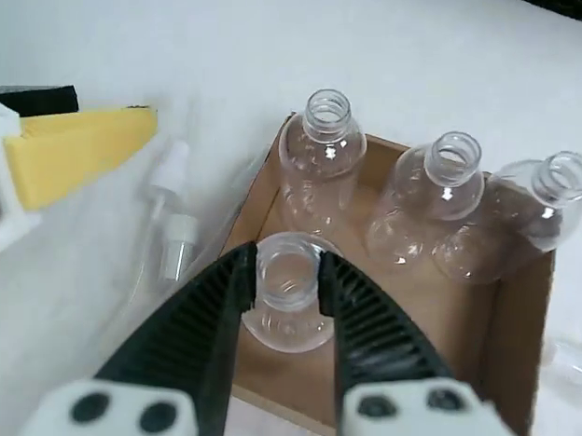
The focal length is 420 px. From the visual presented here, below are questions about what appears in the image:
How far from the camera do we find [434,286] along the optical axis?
26.3cm

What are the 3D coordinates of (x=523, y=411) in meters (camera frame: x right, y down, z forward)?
(0.105, 0.087, 0.188)

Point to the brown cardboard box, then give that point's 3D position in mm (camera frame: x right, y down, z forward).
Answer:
(518,340), at (117, 63, 216)

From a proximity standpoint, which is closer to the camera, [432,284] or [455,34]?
[432,284]

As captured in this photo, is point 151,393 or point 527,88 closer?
point 151,393

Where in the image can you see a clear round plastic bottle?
(289, 331)

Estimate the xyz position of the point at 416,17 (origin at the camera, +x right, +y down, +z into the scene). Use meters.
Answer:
(0.110, -0.176, 0.367)

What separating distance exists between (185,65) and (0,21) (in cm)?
16.9

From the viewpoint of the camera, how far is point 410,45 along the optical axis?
0.35m

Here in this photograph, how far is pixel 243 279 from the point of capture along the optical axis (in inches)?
4.95

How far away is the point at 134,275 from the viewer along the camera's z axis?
0.27 meters

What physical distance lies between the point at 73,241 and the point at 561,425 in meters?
0.31

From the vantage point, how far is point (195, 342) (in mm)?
95

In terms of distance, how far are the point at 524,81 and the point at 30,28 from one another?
0.41 meters

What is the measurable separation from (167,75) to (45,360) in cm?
21.8

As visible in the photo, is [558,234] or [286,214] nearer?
[558,234]

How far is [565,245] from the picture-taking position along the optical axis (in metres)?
0.27

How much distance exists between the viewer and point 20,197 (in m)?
0.14

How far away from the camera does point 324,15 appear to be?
36.7 cm
